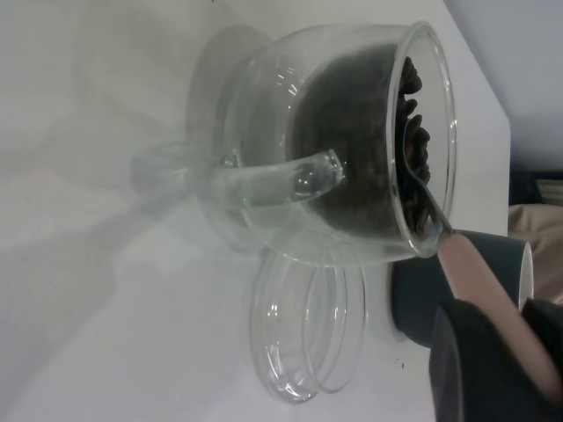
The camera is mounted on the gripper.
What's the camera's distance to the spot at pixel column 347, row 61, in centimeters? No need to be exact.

around 20 centimeters

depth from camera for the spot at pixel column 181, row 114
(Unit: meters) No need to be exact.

around 0.20 meters

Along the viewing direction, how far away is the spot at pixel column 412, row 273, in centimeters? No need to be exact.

around 39 centimeters

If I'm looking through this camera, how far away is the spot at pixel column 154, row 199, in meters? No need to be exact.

around 0.19 meters

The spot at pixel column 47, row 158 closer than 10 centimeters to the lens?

no

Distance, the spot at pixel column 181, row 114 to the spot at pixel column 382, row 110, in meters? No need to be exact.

around 0.08 meters

